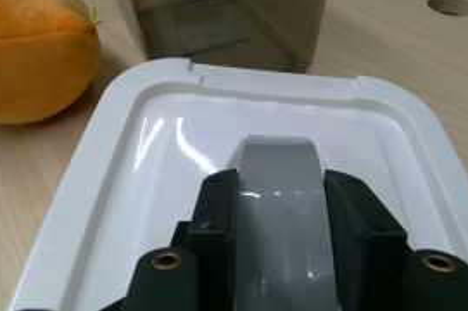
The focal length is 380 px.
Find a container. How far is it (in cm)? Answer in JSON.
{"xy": [221, 14], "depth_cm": 23.9}
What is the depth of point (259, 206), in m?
0.092
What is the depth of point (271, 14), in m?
0.254
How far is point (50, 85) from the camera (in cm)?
24.2
